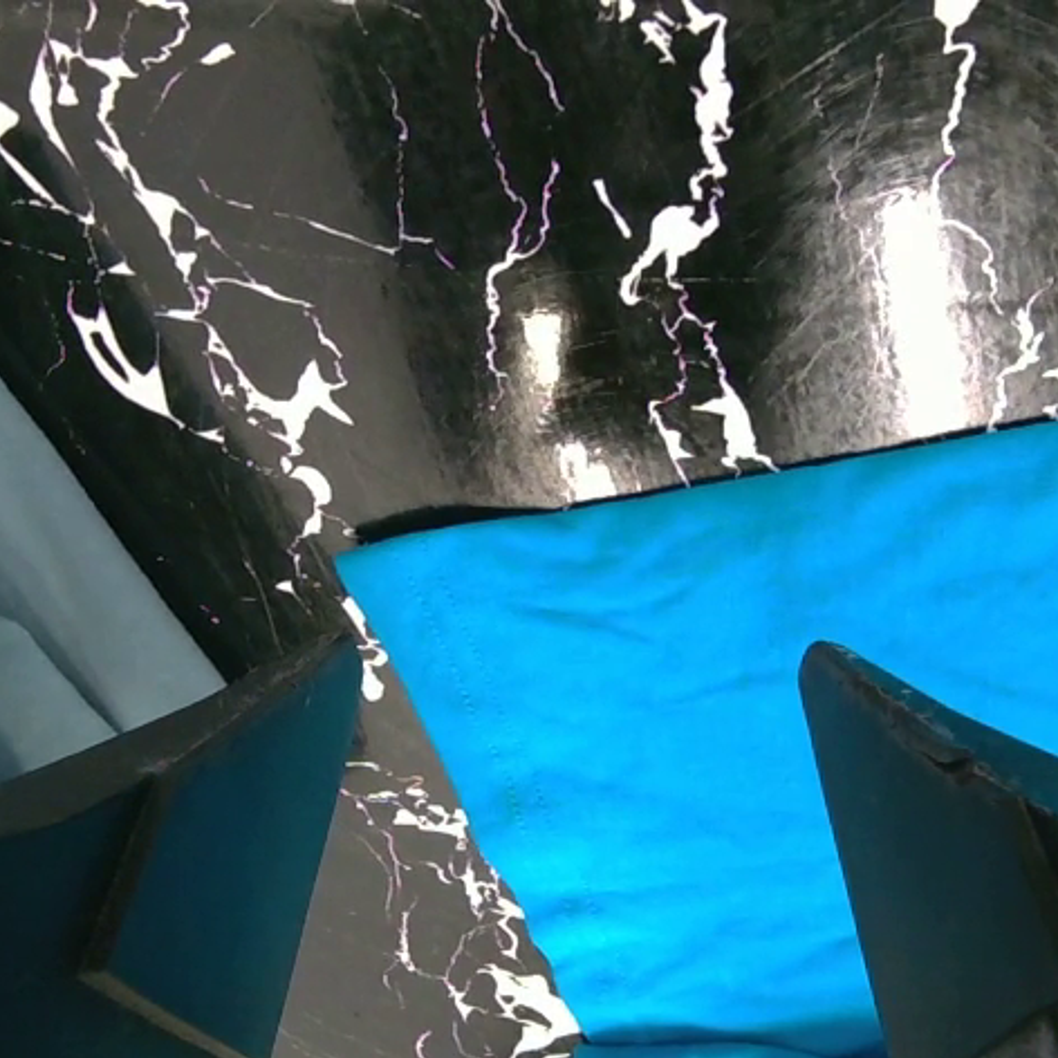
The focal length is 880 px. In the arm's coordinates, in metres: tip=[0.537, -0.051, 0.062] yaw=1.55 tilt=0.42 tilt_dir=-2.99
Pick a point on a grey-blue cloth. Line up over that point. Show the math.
Grey-blue cloth: at (28, 639)
Going straight down, the gripper lands at: (598, 542)
Gap right in the image ≈ -0.119 m
Gap up in the image ≈ -0.016 m
Image right, in the arm's axes = (cos(yaw), sin(yaw)) = (cos(1.55), sin(1.55)) = (0.021, 1.000)
Image up, in the arm's axes = (-sin(yaw), cos(yaw)) = (-1.000, 0.021)
Move = gap right × image right + gap up × image up = -0.119 × (0.021, 1.000) + (-0.016) × (-1.000, 0.021) = (0.014, -0.119) m
New position = tip + move = (0.537, -0.051) + (0.014, -0.119) = (0.551, -0.170) m
Length of the move = √(0.014² + (-0.119)²) = 0.120 m
Lined up before the move (within 0.02 m)? 0.120 ≥ 0.02, so no
